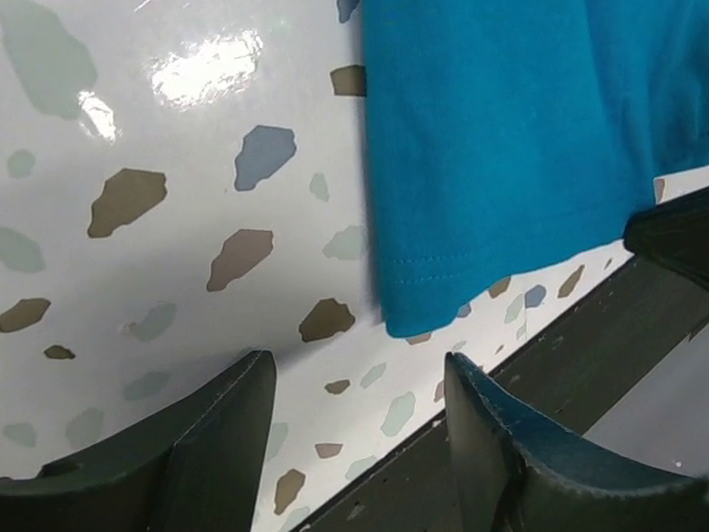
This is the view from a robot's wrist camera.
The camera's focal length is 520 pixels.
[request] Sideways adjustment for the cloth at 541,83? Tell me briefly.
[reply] Roughly 5.6 cm to the right.
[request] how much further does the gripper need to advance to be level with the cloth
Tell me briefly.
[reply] 6.8 cm along the approach axis.
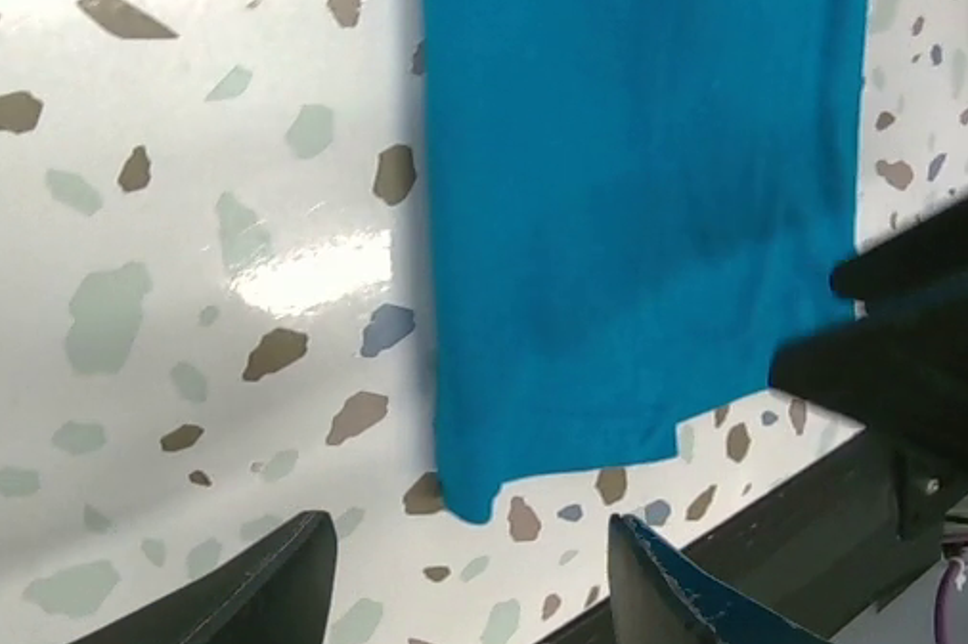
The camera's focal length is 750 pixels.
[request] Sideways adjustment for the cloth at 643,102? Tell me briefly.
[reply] Roughly 5.2 cm to the right.
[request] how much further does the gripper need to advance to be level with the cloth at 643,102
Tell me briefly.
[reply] 14.9 cm along the approach axis.
